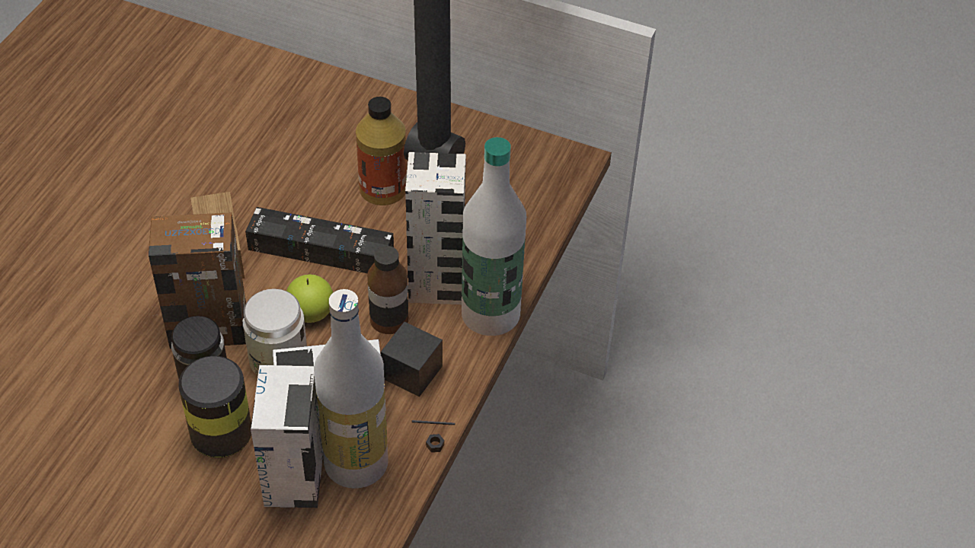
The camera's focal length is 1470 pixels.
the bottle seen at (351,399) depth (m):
1.59
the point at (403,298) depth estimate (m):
1.84
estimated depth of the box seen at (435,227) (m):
1.80
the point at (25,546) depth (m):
1.67
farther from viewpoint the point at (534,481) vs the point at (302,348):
point at (534,481)
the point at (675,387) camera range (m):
2.66
